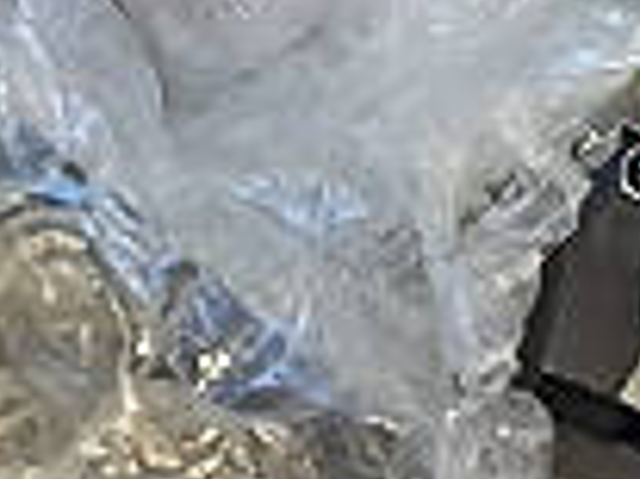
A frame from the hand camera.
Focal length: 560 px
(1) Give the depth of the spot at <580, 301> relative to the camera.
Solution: 605 mm
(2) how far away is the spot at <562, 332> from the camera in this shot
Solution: 595 mm
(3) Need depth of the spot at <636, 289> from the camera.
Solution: 638 mm
